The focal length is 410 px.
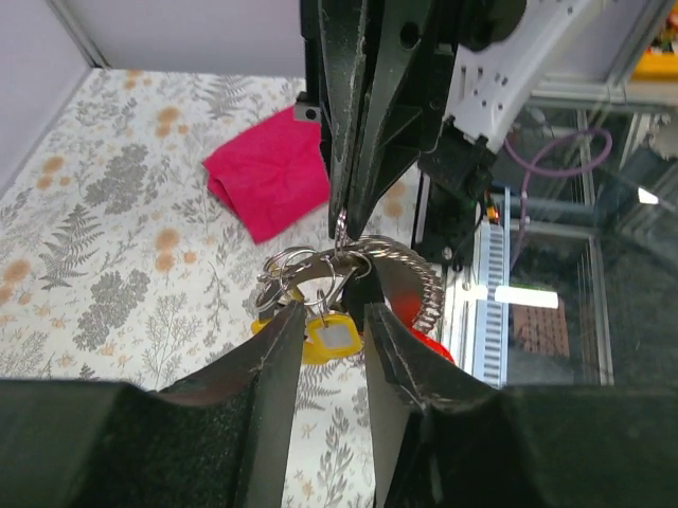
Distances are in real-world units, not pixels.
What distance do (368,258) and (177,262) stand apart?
503mm

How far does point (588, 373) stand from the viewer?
0.484m

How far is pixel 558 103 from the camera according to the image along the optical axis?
2.314 ft

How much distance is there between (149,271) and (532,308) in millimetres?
535

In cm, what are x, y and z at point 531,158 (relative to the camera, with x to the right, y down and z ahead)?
(30.2, -16.2, 65.3)

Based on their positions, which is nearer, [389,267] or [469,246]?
[389,267]

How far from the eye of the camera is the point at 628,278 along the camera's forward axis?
537mm

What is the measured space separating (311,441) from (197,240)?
0.336 meters

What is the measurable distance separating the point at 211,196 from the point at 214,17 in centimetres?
35.4

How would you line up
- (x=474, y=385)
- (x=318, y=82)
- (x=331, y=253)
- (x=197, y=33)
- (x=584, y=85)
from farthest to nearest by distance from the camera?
1. (x=197, y=33)
2. (x=584, y=85)
3. (x=318, y=82)
4. (x=331, y=253)
5. (x=474, y=385)

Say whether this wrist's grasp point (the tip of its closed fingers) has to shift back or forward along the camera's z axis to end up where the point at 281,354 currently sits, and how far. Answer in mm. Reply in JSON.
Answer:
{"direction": "back", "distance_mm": 53}

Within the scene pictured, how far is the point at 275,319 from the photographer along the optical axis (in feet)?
0.398

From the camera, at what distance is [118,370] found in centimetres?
53.6

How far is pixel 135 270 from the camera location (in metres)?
0.607

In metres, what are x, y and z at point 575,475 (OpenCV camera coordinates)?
(0.017, 0.016, 0.030)

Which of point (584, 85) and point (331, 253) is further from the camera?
point (584, 85)

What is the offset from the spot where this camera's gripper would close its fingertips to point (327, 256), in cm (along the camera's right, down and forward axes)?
(-0.2, -2.0, 2.1)

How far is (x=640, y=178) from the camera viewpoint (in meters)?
0.609

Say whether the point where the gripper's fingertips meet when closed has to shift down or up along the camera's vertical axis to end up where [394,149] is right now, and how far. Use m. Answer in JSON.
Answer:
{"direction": "up", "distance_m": 0.073}

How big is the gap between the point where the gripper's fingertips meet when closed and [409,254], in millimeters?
49

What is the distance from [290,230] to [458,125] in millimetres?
276

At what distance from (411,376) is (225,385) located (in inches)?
1.39

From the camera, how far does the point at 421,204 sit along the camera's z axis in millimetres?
614

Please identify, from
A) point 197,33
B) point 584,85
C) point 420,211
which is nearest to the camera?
point 420,211

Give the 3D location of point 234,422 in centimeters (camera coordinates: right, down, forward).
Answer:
(-1.4, 2.2, 5.5)

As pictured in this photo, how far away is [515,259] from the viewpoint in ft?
1.847
